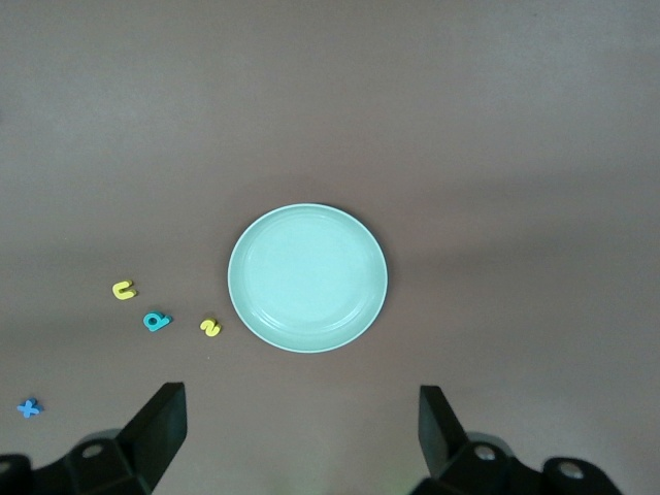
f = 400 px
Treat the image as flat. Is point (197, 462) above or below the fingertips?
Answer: below
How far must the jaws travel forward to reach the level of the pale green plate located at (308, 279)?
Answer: 14.0 in
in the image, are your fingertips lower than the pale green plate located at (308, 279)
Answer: yes
